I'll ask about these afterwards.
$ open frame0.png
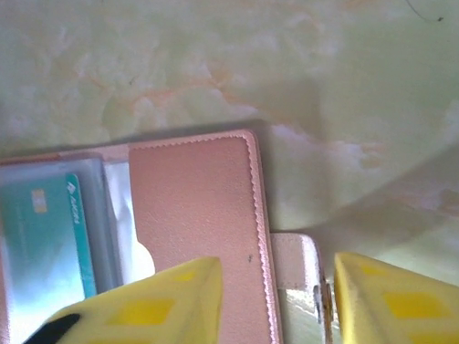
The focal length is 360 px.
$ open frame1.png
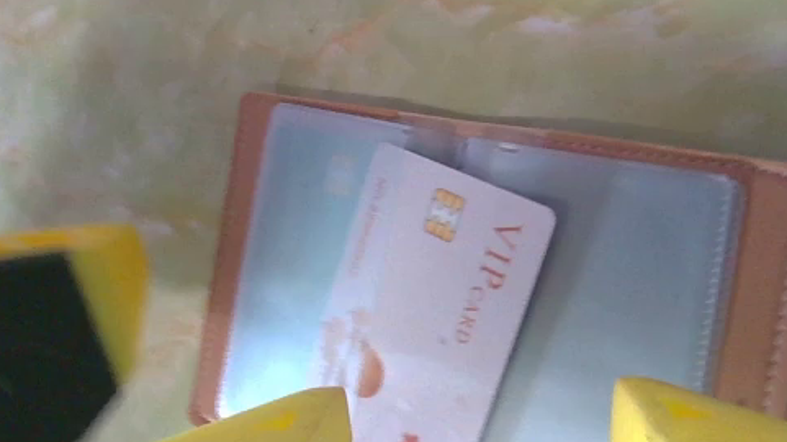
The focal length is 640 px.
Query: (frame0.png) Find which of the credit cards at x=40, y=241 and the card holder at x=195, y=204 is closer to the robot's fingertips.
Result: card holder
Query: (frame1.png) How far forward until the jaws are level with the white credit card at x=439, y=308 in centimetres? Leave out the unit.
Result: 5.8
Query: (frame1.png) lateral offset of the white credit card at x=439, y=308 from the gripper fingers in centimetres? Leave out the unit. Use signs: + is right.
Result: -0.9
